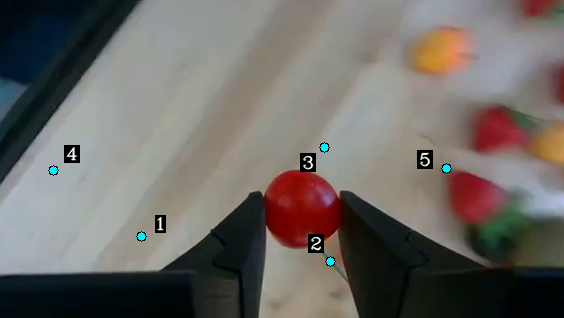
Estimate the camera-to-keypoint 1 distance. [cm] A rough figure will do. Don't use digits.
nineteen centimetres
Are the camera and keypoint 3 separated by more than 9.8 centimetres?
yes
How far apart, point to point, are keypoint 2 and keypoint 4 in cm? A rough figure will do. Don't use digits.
eighteen centimetres
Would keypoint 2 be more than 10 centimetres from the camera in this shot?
yes
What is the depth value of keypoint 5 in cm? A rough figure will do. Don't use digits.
twenty-two centimetres
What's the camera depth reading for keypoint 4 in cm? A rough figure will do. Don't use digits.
eighteen centimetres
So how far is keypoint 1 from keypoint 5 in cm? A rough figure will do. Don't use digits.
twenty-one centimetres
